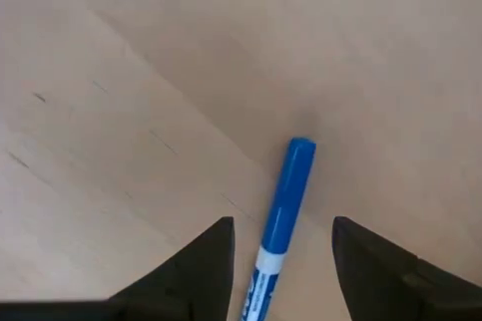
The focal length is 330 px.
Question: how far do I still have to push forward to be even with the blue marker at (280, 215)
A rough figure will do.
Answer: Around 13 millimetres

